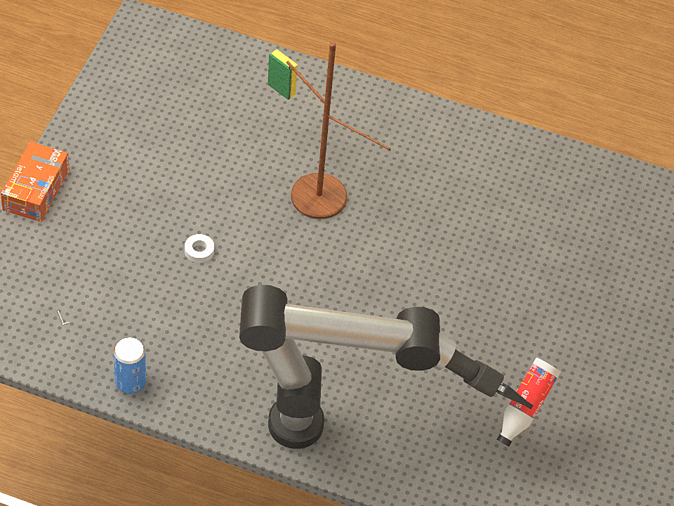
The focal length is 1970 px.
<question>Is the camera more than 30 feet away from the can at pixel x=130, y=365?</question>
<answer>No</answer>
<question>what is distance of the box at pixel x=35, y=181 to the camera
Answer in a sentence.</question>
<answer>The depth is 14 feet.</answer>
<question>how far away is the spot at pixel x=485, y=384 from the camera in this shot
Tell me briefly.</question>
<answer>Close to 13 feet.</answer>
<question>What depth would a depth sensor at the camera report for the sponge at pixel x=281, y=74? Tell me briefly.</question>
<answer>Somewhere near 14 feet.</answer>
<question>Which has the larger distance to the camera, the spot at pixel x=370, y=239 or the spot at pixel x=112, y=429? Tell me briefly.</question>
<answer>Probably the spot at pixel x=112, y=429.</answer>
